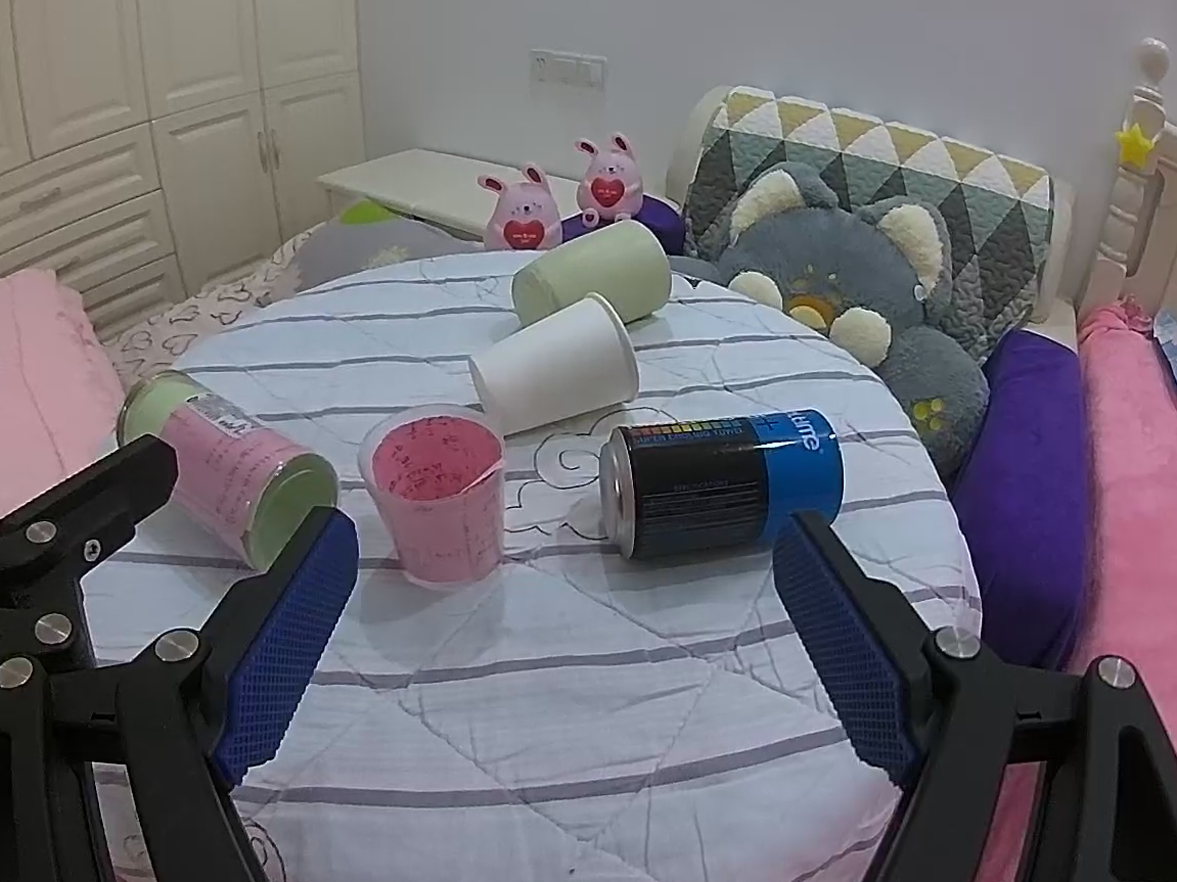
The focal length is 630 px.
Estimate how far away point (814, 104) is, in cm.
107.7
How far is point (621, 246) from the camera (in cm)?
46.6
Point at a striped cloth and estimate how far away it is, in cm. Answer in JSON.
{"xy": [582, 761], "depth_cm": 20.6}
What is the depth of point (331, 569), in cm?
10.3
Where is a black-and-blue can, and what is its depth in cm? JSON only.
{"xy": [707, 484], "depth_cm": 27.4}
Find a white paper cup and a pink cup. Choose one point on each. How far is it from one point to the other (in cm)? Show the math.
White paper cup: at (564, 365), depth: about 36.6 cm
Pink cup: at (434, 466), depth: about 28.8 cm
Difference across the image: about 7.7 cm
Depth difference = 36.6 - 28.8 = 7.8 cm
Total distance = sqrt(difference across the image^2 + depth difference^2) = sqrt(7.7^2 + 7.8^2) = 11.0 cm
